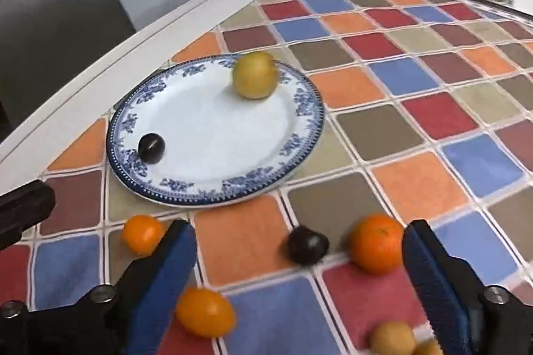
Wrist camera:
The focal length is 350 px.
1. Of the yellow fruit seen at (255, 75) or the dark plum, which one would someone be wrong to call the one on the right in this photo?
the dark plum
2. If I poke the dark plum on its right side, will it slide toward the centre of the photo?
no
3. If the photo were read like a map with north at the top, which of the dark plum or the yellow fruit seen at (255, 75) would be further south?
the dark plum
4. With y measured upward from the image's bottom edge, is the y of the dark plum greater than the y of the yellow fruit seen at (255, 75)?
no
